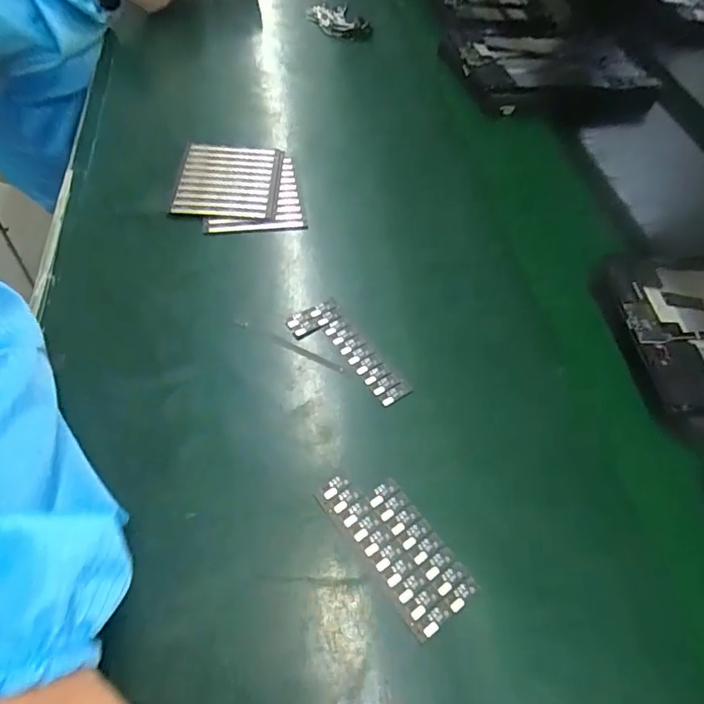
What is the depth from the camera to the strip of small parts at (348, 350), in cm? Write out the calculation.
Edges: (305, 309), (392, 405)
Actual span across the line of sight: about 9.3 cm
Apparent span = sqrt((392 - 305)^2 + (405 - 309)^2) = 130 px
Focal length: about 510 px
Depth = focal length * actual span / apparent span = 510 * 9.3 / 130 = 36.5 cm
